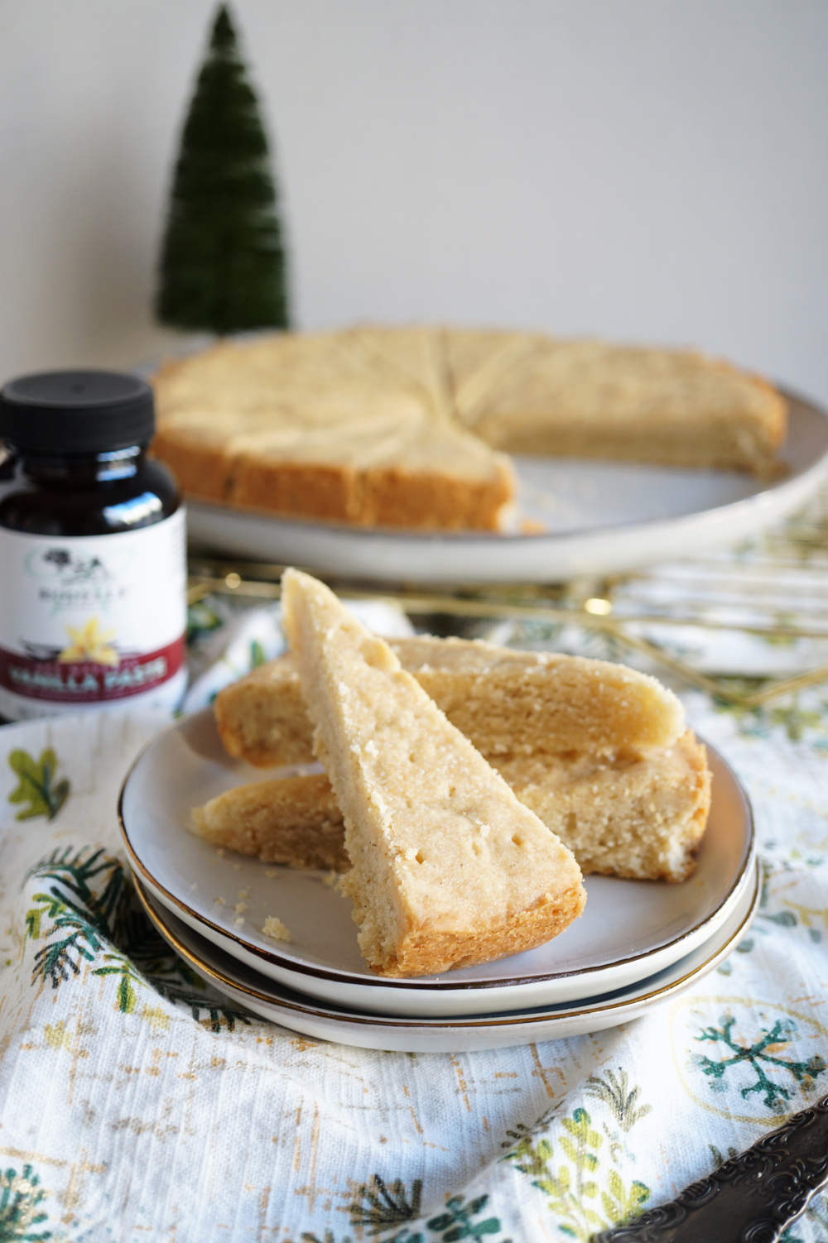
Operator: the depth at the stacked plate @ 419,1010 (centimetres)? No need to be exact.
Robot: Somewhere near 36 centimetres.
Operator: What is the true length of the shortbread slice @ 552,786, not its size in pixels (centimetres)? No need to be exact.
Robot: Probably 12 centimetres.
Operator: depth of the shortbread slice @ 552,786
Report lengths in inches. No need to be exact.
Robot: Somewhere near 16 inches.
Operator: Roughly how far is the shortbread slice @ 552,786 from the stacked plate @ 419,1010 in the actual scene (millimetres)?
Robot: Close to 76 millimetres.
